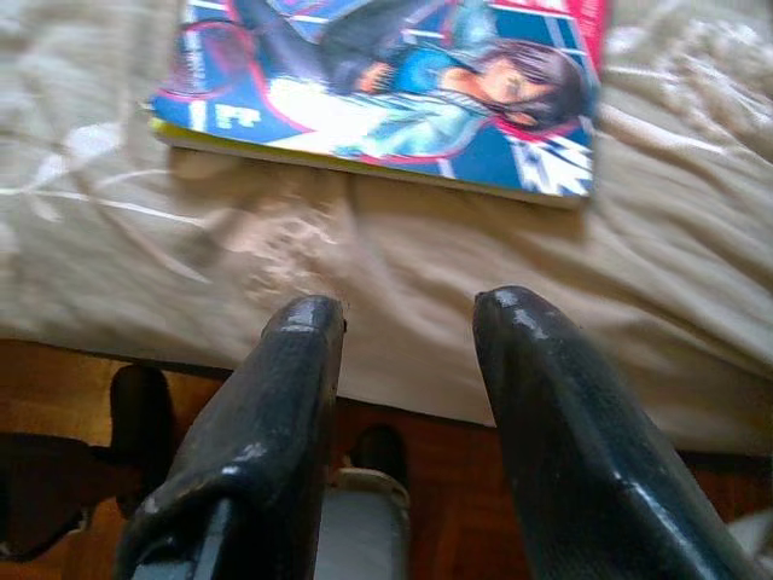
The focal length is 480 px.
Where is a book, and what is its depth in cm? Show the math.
Location: (471, 96)
Endpoints: (170, 71), (594, 103)
Size in pixels = √((594 − 170)² + (103 − 71)²) = 425 px
True size ≈ 20.3 cm
Depth = focal length × true size ÷ size in pixels = 480 × 20.3 ÷ 425 = 22.9 cm
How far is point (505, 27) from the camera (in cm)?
23.0
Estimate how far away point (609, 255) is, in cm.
22.5
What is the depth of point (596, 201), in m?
0.23
